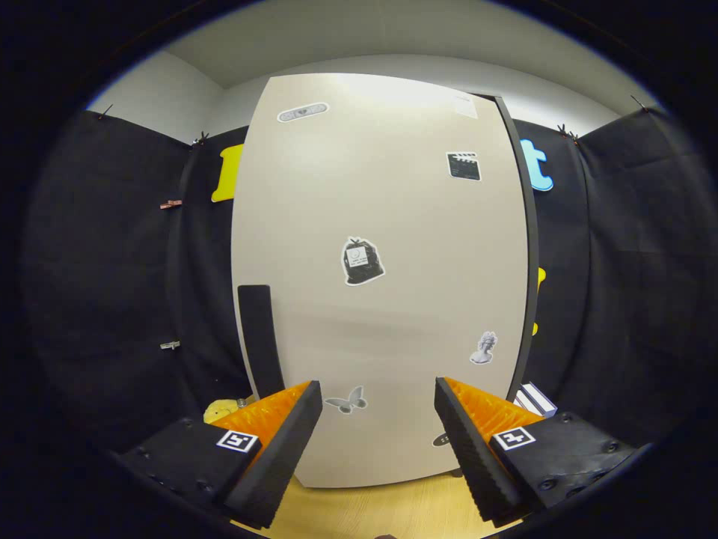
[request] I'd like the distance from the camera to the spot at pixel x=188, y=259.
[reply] 32.7 inches
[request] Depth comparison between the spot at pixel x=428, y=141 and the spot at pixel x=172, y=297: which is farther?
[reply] the spot at pixel x=172, y=297
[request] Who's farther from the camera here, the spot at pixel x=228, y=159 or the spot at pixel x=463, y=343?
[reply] the spot at pixel x=228, y=159
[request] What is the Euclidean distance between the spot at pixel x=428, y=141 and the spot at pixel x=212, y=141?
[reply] 44.3 inches
